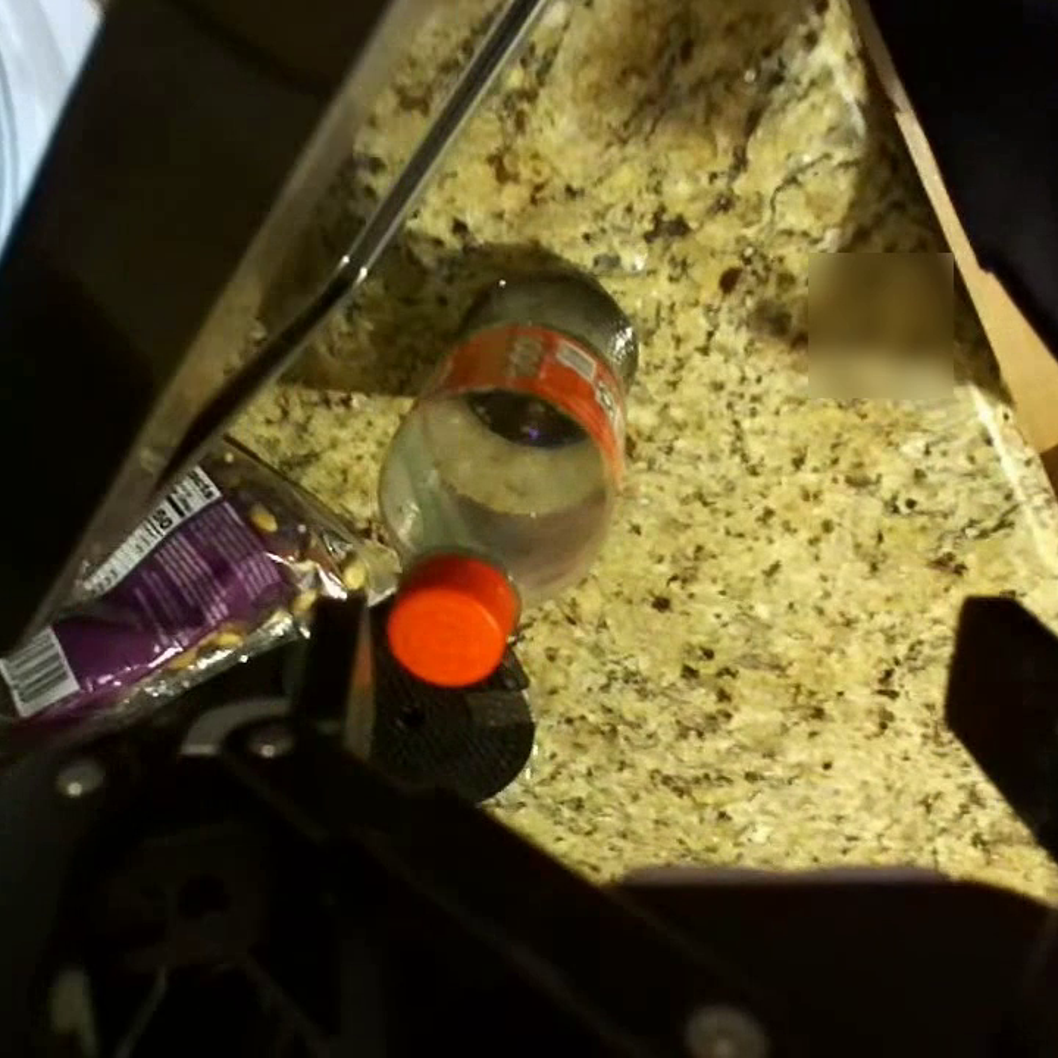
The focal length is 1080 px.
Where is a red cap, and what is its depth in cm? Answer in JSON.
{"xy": [454, 607], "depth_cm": 25.8}
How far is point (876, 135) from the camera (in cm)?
39.9
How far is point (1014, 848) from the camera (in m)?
0.55
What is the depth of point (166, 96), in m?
0.15
